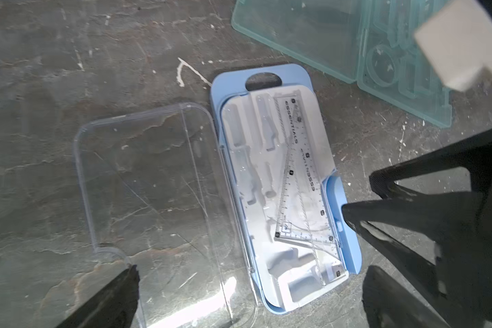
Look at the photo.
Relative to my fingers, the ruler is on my right.
